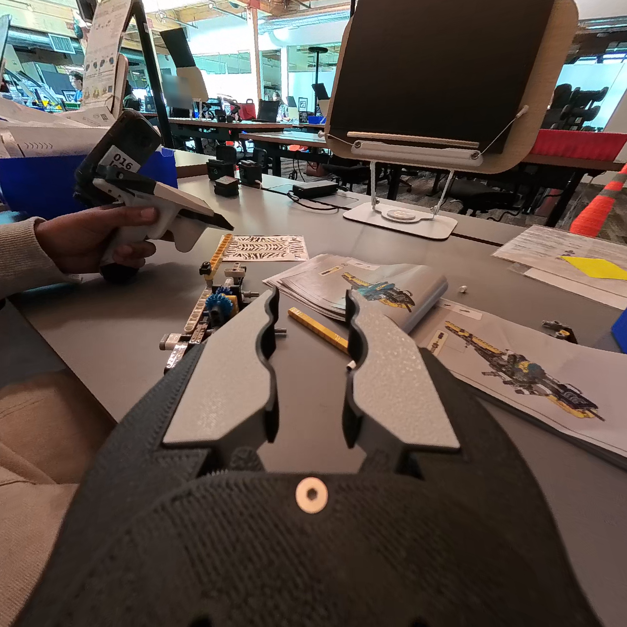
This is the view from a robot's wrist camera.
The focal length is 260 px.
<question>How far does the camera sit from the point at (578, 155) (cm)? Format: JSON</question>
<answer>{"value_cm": 122.9}</answer>
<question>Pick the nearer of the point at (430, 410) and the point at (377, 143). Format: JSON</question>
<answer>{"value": "point at (430, 410)"}</answer>
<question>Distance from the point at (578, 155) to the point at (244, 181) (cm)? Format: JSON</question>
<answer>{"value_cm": 154.7}</answer>
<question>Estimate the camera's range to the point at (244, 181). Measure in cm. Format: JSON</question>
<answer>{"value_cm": 80.5}</answer>
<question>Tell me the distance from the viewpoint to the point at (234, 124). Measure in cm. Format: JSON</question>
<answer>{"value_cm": 225.1}</answer>
